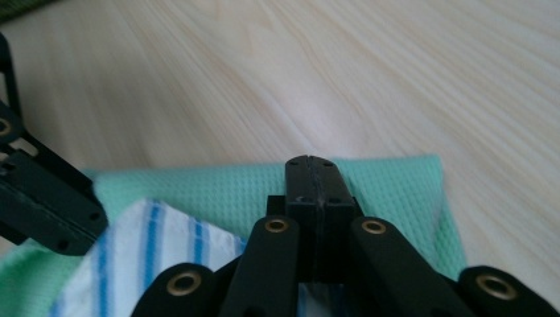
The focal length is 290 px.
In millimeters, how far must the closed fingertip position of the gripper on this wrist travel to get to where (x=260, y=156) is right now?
30

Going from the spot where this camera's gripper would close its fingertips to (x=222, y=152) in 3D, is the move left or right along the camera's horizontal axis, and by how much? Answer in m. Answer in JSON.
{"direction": "left", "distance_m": 0.036}

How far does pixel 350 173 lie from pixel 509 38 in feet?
0.423

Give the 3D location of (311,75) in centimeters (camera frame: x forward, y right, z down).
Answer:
(15.3, 1.7, -4.4)

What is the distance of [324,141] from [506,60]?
0.104 m

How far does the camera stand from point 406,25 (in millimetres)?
162

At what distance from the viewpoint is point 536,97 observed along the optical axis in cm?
13.5

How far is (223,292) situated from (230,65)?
0.132 meters

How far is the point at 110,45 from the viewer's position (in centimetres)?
18.1

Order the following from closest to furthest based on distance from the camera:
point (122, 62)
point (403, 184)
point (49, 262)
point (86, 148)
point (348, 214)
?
point (348, 214) → point (403, 184) → point (49, 262) → point (86, 148) → point (122, 62)

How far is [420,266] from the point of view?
0.055 meters

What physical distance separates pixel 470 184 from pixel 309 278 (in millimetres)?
87

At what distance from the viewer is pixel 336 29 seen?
0.544ft

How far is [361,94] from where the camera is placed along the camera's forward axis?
14.5 centimetres

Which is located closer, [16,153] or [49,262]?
[16,153]

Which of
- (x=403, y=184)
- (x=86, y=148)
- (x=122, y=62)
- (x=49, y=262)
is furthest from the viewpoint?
(x=122, y=62)

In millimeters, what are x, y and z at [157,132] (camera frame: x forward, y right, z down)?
(147, -63, -13)

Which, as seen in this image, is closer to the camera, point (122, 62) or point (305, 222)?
point (305, 222)

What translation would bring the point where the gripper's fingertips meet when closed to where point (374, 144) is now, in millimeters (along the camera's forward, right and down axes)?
(20, 35, -13)

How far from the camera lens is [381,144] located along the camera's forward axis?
0.433ft

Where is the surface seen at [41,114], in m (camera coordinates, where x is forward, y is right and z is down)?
(0.162, -0.136, -0.025)

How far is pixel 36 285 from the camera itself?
0.114 m

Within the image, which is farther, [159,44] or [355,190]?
[159,44]

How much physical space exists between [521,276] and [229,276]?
0.359 ft

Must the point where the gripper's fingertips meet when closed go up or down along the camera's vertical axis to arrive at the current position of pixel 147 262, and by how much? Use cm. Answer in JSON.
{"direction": "down", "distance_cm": 2.5}

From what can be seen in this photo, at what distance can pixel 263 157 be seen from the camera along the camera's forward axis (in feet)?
0.443

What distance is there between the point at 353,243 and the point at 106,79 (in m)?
0.170
